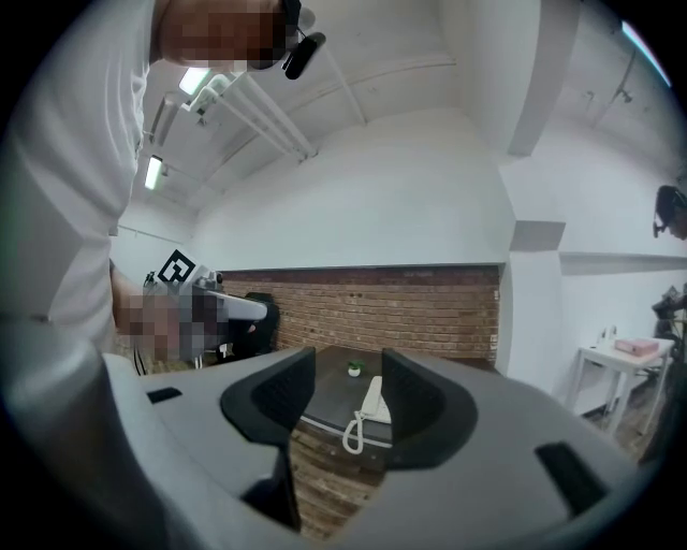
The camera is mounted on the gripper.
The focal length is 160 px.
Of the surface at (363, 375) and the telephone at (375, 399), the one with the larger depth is the surface at (363, 375).
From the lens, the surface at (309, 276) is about 156 centimetres away.
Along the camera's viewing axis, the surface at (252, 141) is 170 centimetres out.
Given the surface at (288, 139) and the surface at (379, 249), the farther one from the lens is the surface at (288, 139).
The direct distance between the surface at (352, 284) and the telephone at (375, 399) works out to 94 centimetres.
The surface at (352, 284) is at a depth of 137 centimetres.
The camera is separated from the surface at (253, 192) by 209 centimetres.
